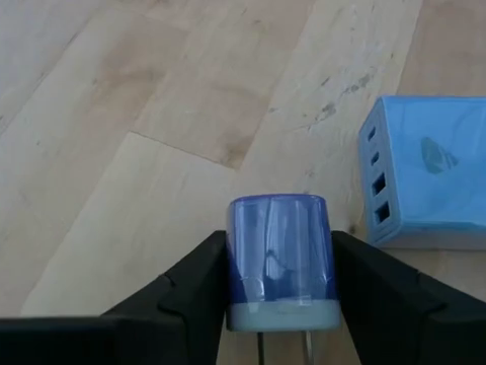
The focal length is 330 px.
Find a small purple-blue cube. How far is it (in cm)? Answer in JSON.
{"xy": [281, 260], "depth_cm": 7.8}
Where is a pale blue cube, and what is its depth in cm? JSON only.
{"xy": [466, 171], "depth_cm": 8.7}
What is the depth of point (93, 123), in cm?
10.6
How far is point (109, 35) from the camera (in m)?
0.114
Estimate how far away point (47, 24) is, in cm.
11.5
